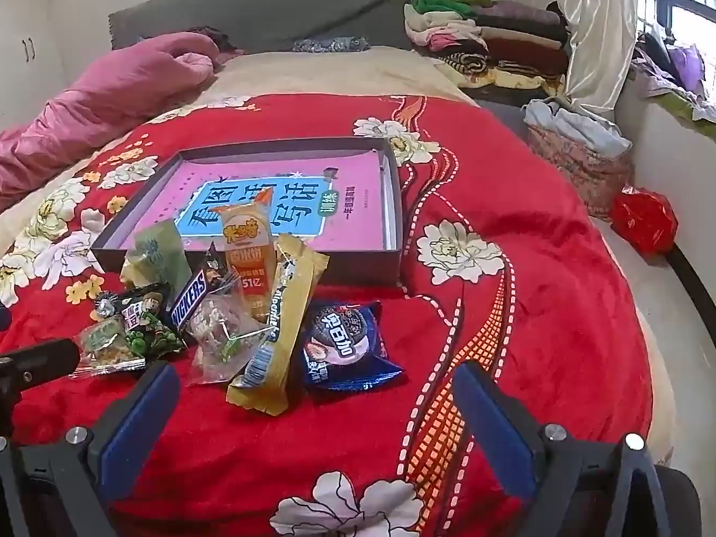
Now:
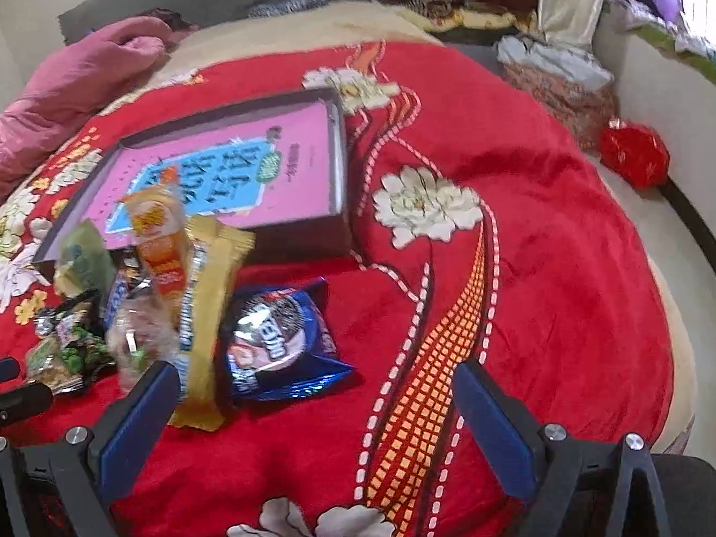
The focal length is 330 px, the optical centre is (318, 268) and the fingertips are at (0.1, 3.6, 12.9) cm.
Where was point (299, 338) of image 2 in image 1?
[364, 342]
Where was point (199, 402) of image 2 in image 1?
[274, 387]
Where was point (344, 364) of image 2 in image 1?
[397, 366]
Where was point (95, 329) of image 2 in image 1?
[162, 318]
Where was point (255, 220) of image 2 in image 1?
[320, 246]
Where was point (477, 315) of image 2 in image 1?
[495, 341]
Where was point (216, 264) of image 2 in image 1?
[302, 276]
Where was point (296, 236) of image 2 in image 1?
[360, 264]
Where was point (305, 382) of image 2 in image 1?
[364, 378]
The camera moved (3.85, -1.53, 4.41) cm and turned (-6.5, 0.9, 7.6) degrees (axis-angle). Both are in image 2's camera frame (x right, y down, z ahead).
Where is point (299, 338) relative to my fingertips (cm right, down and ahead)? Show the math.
Match in image 1: (364, 342)
Lens distortion: small
Corrected for the turn = (364, 342) rotated by (6.5, -0.9, -7.6) degrees = (365, 297)
Disparity in x = 365 − 299 = 66 px
Pixels from centre = 365 − 318 = 47 px
Depth = (focal length × move right − pixels from centre × move ahead) ÷ disparity = (330 × 3.85 − 47 × 4.41) ÷ 66 = (1270.5 − 207.27) ÷ 66 = 1063.23 ÷ 66 = 16.1 cm
Right of the camera = (x − centre x) × depth ÷ focal length = (299 − 318) × 16.1 ÷ 330 = -0.9 cm
Down from the camera = (y − centre y) × depth ÷ focal length = (338 − 268) × 16.1 ÷ 330 = 3.4 cm
From the fingertips = (right, down, depth) − fingertips = (-0.9, 3.4, 16.1) − (0.1, 3.6, 12.9) = (-1.0, -0.2, 3.2) cm
Would closing now pinch that exact spot? no
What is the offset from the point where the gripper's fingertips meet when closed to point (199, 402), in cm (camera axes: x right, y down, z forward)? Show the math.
Match in image 1: (274, 387)
Lens distortion: too large to triangulate
Depth by eye ≈ 14.9 cm
Right of the camera ≈ -6.0 cm
Down from the camera ≈ 6.8 cm
From the fingertips = (right, down, depth) − fingertips = (-6.0, 6.8, 14.9) − (0.1, 3.6, 12.9) = (-6.1, 3.2, 2.0) cm
Would closing now pinch that exact spot? no
